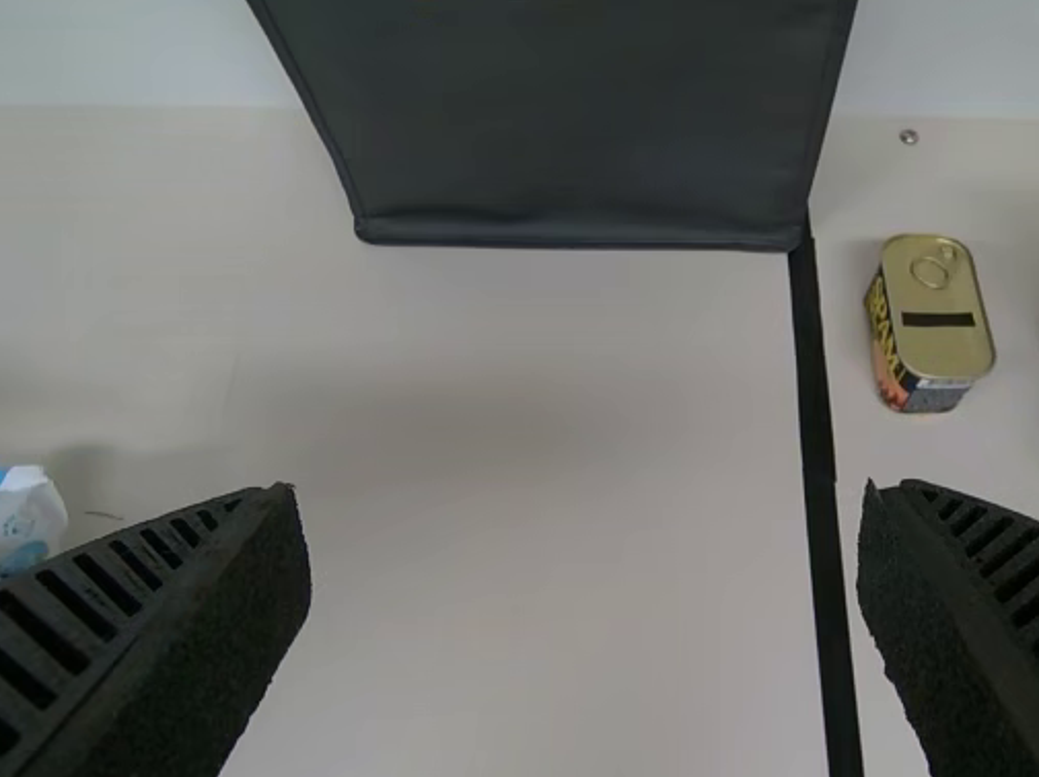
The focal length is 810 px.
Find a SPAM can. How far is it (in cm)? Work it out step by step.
Position in the image: (935, 350)
Edge pixels: (919, 235), (940, 409)
Size in the image = sqrt((940 - 919)^2 + (409 - 235)^2) = 175 px
Actual size: about 10.7 cm
Depth = focal length * actual size / size in the image = 810 * 10.7 / 175 = 49.5 cm
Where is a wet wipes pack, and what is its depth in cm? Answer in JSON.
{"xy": [11, 516], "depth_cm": 38.2}
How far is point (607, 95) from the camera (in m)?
0.433
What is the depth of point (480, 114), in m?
0.444
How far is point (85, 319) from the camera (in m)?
0.510
